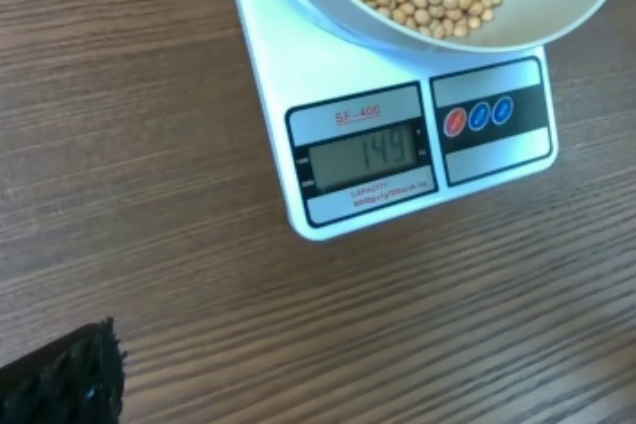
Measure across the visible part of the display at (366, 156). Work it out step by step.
True size ≈ 5.0 cm
Opposite edges: (312, 171), (413, 144)
Size in pixels = √((413 - 312)² + (171 - 144)²) = 105 px
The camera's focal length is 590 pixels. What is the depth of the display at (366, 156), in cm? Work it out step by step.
Depth = focal length × true size / size in pixels = 590 × 5.0 / 105 = 28.1 cm
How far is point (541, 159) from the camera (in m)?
0.315
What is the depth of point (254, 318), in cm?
26.5
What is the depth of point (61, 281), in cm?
23.6
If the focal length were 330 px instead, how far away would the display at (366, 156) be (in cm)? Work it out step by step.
Depth = focal length × true size / size in pixels = 330 × 5.0 / 105 = 15.7 cm
